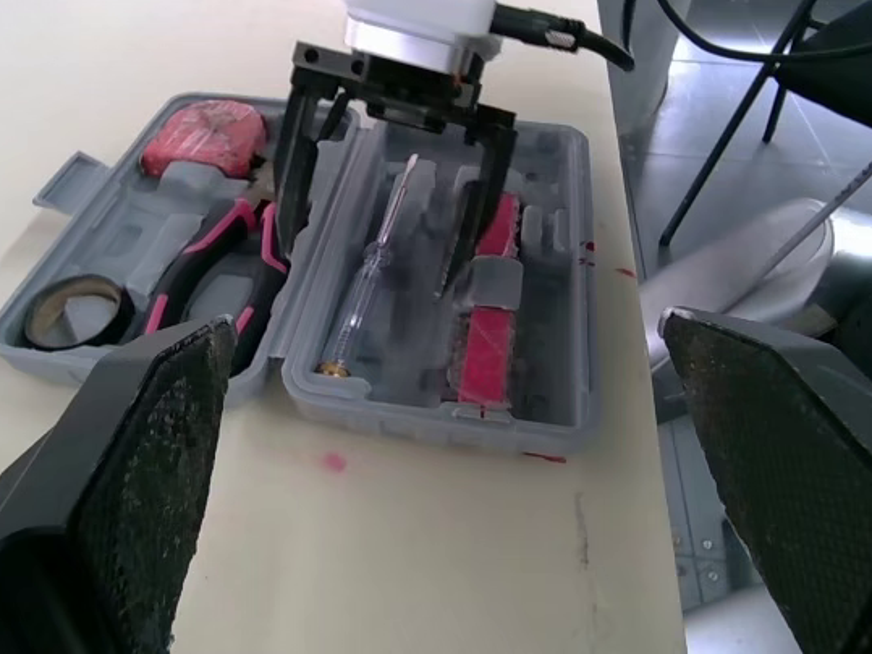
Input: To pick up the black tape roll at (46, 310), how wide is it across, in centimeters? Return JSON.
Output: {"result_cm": 4.3}
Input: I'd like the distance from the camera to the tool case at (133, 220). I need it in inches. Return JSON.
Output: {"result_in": 12.0}
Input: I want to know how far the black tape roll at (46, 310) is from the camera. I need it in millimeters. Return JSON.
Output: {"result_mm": 260}
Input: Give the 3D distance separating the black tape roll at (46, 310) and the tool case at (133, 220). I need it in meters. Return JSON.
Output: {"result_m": 0.062}
